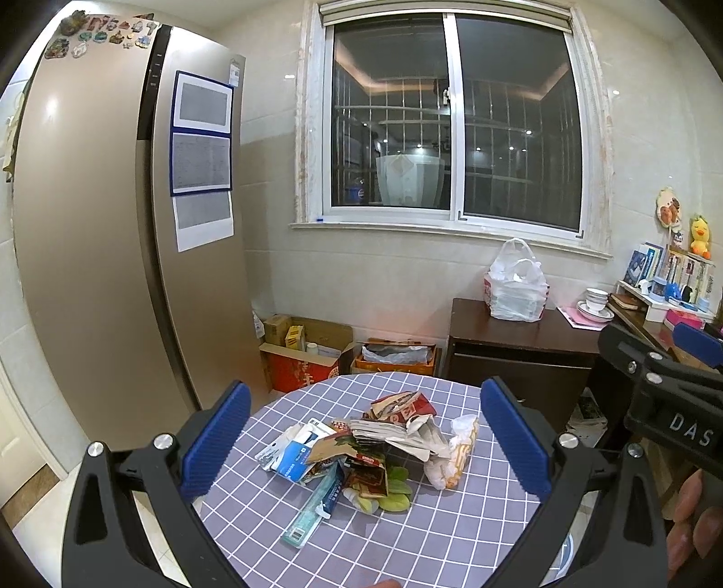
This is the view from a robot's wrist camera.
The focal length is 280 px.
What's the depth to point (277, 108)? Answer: Approx. 124.1cm
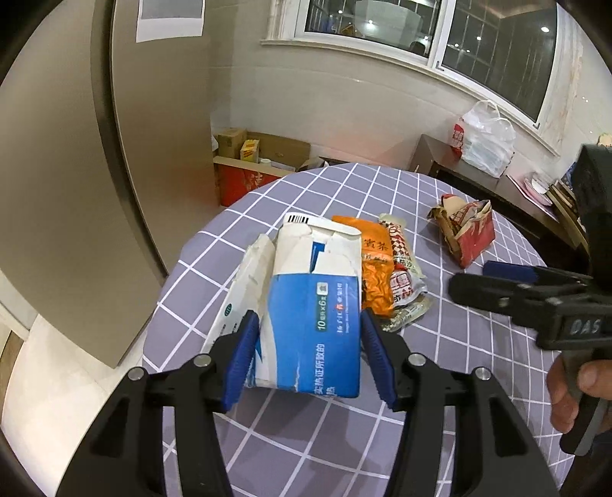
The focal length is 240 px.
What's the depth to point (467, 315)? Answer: Approx. 17.7cm
